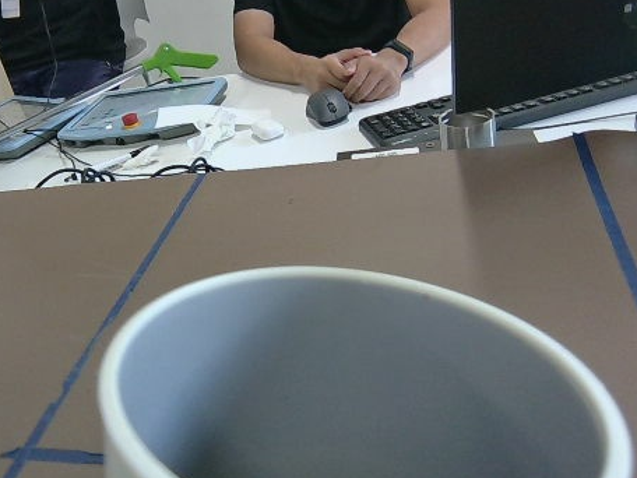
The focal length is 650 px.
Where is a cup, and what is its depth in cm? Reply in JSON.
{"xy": [362, 400], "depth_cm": 12.7}
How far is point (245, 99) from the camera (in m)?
1.25
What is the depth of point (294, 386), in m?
0.13
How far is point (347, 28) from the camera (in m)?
1.45
